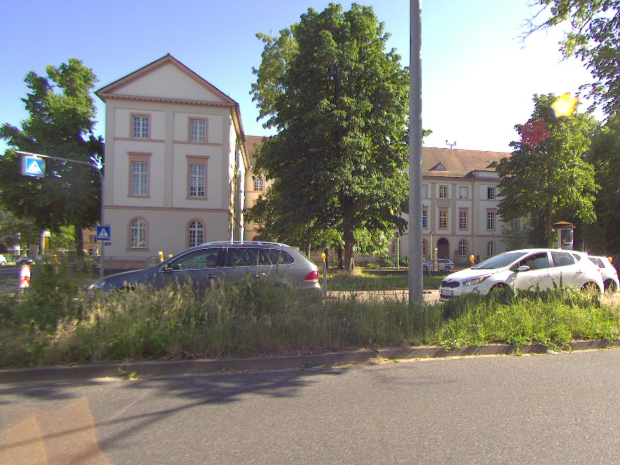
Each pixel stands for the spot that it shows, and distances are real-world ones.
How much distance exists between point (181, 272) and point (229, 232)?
29.9 meters

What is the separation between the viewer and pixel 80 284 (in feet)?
21.1

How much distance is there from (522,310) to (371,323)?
254 cm

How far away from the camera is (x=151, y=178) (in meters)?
34.6

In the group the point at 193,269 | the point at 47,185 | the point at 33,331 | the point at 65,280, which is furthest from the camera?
the point at 47,185

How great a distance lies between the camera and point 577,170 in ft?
86.2

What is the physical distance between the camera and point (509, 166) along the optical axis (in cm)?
2795

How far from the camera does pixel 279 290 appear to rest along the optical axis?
6551mm

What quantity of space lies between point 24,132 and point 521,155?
3673 centimetres

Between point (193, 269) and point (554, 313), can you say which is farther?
point (193, 269)

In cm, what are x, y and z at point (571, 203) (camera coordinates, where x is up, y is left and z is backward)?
(190, -1759, -2794)

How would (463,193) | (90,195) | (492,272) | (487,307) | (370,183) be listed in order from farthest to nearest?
1. (463,193)
2. (90,195)
3. (370,183)
4. (492,272)
5. (487,307)

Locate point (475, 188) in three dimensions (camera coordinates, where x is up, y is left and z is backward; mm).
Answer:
(6218, -24039, -61956)

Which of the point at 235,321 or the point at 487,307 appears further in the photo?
the point at 487,307

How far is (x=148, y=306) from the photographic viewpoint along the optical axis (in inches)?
248

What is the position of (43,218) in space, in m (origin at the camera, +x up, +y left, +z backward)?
(1.02, 20.84, -37.58)

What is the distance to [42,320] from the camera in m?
5.75

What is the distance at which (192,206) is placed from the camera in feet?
114

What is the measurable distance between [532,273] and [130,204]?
1205 inches

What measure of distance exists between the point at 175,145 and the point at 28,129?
9.50 metres

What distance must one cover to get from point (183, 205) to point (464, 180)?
140ft

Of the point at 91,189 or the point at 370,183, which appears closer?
the point at 370,183

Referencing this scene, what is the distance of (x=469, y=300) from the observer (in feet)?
22.7
